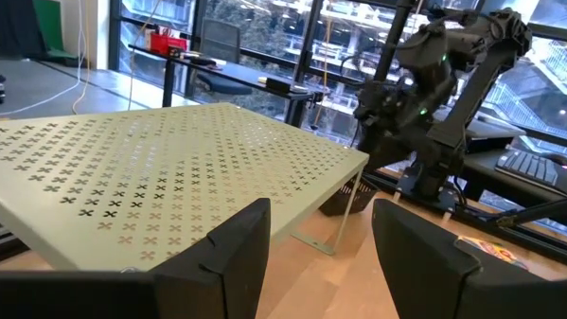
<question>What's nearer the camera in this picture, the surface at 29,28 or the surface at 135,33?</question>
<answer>The surface at 29,28.</answer>
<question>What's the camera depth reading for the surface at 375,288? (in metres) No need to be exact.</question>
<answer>0.4 m.</answer>
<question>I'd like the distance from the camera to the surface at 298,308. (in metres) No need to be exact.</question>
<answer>0.3 m.</answer>
